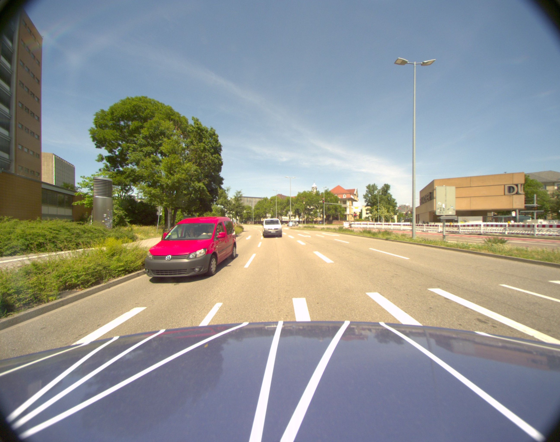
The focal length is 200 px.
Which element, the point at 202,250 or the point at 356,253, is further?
the point at 356,253

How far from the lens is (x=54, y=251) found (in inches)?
365

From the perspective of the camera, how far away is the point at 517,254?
7823 mm

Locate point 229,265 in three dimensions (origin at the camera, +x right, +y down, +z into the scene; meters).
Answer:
(-2.01, 1.68, 7.71)

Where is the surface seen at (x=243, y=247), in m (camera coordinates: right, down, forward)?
(-2.56, 1.66, 13.54)

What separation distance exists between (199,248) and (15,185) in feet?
66.2

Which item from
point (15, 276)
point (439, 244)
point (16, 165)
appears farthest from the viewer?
point (16, 165)

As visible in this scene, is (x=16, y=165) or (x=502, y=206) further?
(x=16, y=165)

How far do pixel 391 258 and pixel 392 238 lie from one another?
302 inches

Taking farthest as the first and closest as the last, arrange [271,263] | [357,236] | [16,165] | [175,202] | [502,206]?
[16,165]
[502,206]
[357,236]
[175,202]
[271,263]

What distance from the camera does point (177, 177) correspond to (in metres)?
8.76

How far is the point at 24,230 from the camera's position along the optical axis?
9204 mm

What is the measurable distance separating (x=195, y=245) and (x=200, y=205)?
95.7ft

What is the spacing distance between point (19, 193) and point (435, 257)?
27.6 meters

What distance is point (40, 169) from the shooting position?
37999mm

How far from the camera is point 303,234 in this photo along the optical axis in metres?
24.0

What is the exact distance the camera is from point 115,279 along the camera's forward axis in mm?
5386

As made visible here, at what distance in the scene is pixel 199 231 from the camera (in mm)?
7882

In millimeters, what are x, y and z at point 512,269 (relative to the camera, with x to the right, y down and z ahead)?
(7159, 1439, 6078)

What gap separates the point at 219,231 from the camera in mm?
7939

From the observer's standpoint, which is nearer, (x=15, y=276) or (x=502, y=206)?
(x=15, y=276)

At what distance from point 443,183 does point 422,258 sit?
1118 inches

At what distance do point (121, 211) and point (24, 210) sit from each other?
59.7 ft
